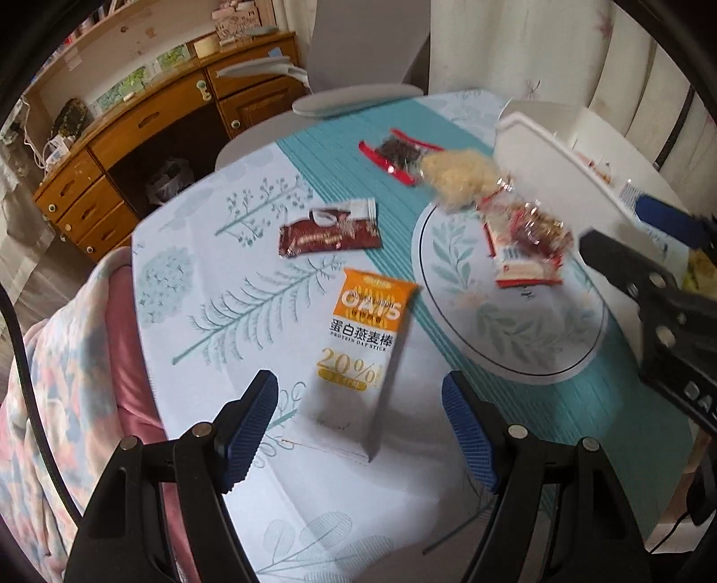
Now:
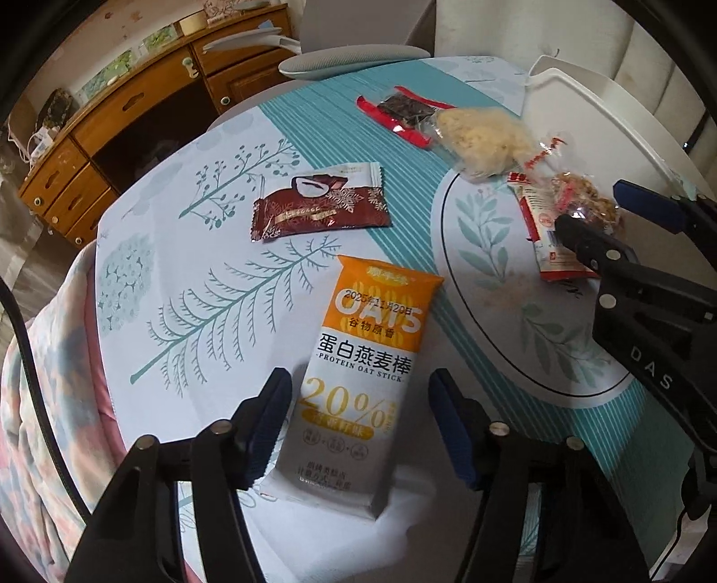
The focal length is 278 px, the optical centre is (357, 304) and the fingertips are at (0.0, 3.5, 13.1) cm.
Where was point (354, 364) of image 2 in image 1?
[354, 339]
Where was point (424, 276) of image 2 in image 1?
[404, 283]
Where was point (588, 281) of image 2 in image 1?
[538, 287]
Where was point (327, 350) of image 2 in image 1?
[336, 330]
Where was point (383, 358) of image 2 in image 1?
[373, 336]
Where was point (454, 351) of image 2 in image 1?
[426, 336]
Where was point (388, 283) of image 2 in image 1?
[378, 287]
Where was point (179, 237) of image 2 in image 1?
[216, 251]
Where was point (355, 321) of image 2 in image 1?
[355, 311]
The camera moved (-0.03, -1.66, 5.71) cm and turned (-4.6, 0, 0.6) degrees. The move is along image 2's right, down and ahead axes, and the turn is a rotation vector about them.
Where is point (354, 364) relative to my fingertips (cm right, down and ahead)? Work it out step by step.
In image 1: (354, 339)
Lens distortion: small
With the camera's turn undone = (354, 339) rotated by (4.6, 0, -0.6) degrees = (354, 317)
Shift in y = 317 − 364 = -47 px
Pixels from centre = 317 − 304 = 13 px
Depth = (focal length × move down − pixels from centre × move ahead) / shift = (278 × (-1.66) − 13 × 5.71) / (-47) = (-461.48 − 74.23) / (-47) = -535.71 / (-47) = 11.4 cm
Right of the camera = (x − centre x) × depth / focal length = (354 − 357) × 11.4 / 278 = -0.1 cm
Down from the camera = (y − centre y) × depth / focal length = (364 − 304) × 11.4 / 278 = 2.5 cm
From the fingertips = (right, down, depth) − fingertips = (-0.1, 2.5, 11.4) − (0.0, 3.5, 13.1) = (-0.1, -1.0, -1.7) cm
Between the fingers? maybe
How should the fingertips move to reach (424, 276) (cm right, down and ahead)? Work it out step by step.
In image 1: (404, 283)
Lens distortion: small
With the camera's turn undone = (404, 283) rotated by (4.6, 0, -0.6) degrees = (404, 260)
Shift in x = 404 − 424 = -20 px
Pixels from centre = 404 − 357 = 47 px
Depth = (focal length × move right − pixels from centre × move ahead) / shift = (278 × (-0.03) − 47 × 5.71) / (-20) = (-8.34 − 268.37) / (-20) = -276.71 / (-20) = 13.8 cm
Right of the camera = (x − centre x) × depth / focal length = (424 − 357) × 13.8 / 278 = 3.3 cm
Down from the camera = (y − centre y) × depth / focal length = (276 − 304) × 13.8 / 278 = -1.4 cm
From the fingertips = (right, down, depth) − fingertips = (3.3, -1.4, 13.8) − (0.0, 3.5, 13.1) = (3.3, -4.9, 0.7) cm
Between the fingers? no
